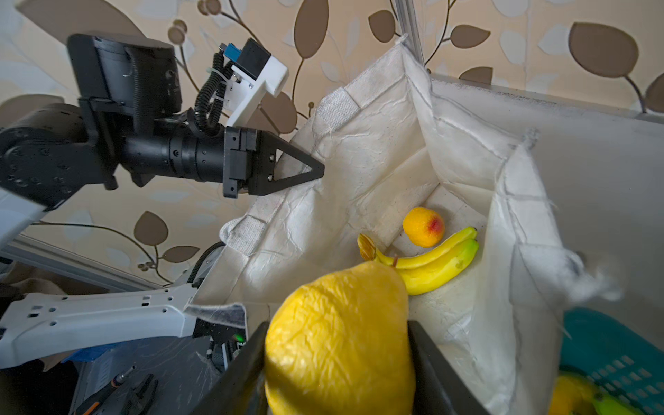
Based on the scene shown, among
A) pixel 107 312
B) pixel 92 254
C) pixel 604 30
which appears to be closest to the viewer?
pixel 107 312

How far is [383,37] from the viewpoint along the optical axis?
0.670 metres

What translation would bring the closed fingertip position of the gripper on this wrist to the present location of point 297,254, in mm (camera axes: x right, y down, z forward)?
(-51, 10, 194)

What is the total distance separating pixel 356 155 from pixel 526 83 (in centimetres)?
49.5

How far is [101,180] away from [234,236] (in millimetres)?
126

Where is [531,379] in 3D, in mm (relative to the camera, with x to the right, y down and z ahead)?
(121, 106, 148)

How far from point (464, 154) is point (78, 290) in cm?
86.4

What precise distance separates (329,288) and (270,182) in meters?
0.211

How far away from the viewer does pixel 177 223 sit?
622 mm

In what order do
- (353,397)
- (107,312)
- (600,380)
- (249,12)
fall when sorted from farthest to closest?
(249,12), (107,312), (600,380), (353,397)

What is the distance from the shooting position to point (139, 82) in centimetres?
19.8

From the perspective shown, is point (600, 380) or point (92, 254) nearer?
point (600, 380)

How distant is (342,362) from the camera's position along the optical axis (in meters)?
0.067

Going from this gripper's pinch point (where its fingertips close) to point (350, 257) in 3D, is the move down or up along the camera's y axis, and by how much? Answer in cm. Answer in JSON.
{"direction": "down", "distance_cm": 3.6}

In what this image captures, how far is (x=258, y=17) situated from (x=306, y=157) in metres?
0.419

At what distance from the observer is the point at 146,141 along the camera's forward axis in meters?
0.230

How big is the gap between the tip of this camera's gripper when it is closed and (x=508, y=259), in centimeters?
14.2

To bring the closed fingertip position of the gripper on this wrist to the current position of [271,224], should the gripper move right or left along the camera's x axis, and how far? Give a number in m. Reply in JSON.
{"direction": "left", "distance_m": 0.081}

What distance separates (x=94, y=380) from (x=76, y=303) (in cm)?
53.5

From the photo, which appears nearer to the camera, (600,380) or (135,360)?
(600,380)

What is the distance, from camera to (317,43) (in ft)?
1.927

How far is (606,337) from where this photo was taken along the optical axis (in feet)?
0.685

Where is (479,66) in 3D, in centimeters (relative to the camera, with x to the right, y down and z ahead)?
(35.2, -32.2, 59.0)

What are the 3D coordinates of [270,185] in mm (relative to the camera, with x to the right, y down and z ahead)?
(-80, -17, 268)

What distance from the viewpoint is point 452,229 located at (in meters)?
0.410

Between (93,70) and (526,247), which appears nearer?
(526,247)

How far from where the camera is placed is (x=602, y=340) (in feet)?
0.698
